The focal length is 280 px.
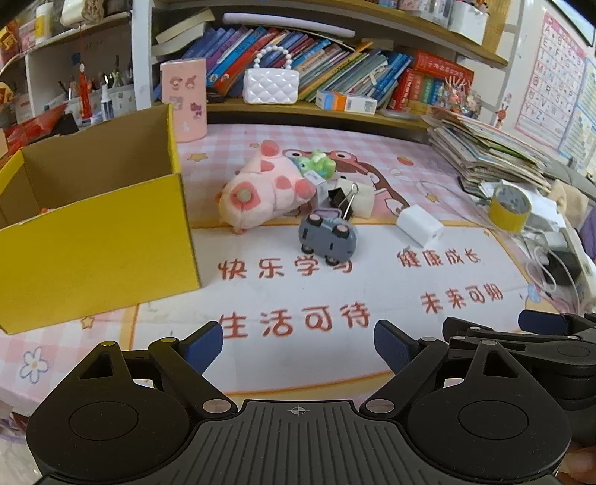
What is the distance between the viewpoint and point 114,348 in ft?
0.261

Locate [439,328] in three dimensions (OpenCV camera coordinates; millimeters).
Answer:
(137, 70, 243)

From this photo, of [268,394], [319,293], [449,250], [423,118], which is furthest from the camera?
[423,118]

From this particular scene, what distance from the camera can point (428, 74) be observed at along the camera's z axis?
0.619 m

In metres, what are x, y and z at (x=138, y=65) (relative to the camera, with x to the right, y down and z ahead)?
(-0.345, -0.407, 0.416)

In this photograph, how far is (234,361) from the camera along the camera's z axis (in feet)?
0.657

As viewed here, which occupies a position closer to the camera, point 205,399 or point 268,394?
point 205,399

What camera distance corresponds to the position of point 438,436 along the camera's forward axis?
4.5cm

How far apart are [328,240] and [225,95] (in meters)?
0.522

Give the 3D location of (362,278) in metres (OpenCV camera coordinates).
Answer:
(0.063, 0.023, 0.277)

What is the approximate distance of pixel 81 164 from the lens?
273mm

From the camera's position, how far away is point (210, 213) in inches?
12.67

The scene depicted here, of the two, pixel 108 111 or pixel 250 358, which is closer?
pixel 250 358

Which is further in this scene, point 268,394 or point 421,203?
point 421,203

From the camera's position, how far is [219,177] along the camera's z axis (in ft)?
1.263

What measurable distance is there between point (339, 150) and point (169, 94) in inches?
13.35

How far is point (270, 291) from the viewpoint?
0.252 meters

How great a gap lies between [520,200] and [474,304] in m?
0.299

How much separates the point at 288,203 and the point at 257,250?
0.196 feet

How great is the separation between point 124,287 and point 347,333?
0.195 meters

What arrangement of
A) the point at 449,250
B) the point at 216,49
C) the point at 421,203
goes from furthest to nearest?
the point at 216,49 > the point at 421,203 > the point at 449,250

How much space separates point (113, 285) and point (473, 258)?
1.364 feet

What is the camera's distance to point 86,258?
0.163 meters
